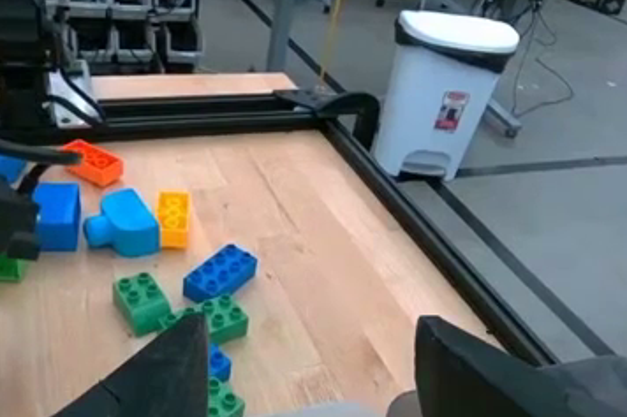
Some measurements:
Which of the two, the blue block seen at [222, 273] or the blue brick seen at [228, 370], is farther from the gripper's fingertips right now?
The blue block

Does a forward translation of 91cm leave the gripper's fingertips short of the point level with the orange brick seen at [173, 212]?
No

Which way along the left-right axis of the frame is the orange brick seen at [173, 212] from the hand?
Left

